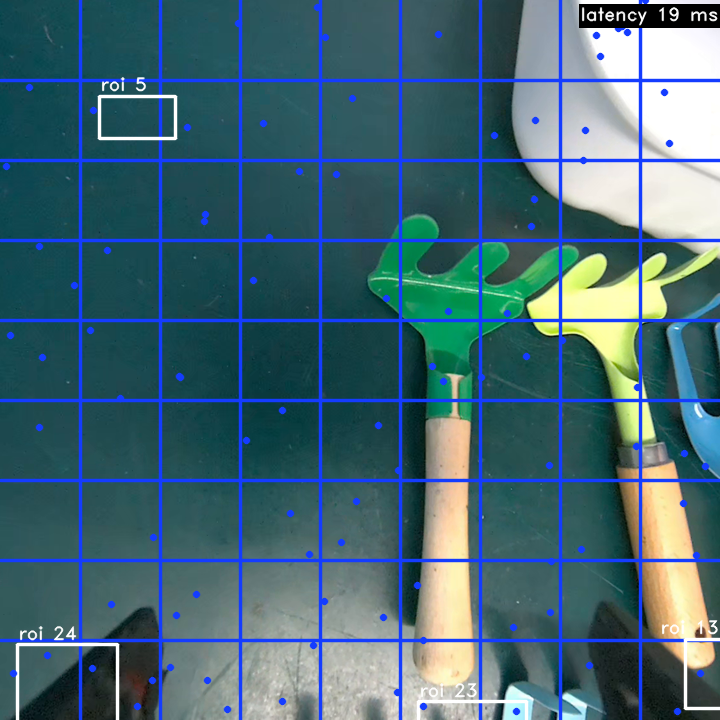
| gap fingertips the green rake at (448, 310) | 11 cm. |
